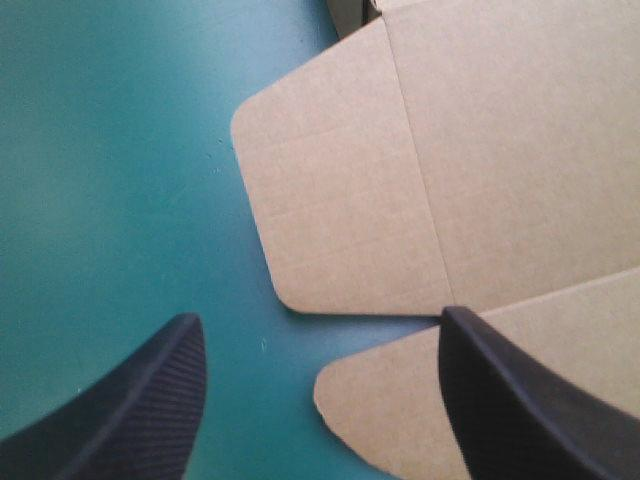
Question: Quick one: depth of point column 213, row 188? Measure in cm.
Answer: Around 34.2 cm

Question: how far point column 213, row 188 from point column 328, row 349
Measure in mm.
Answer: Around 134 mm

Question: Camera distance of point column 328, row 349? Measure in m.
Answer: Around 0.302 m

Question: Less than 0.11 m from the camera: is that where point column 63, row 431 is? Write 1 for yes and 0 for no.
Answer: 1

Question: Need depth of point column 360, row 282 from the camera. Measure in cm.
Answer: Around 30.5 cm

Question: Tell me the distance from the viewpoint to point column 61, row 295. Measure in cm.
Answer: Around 32.3 cm

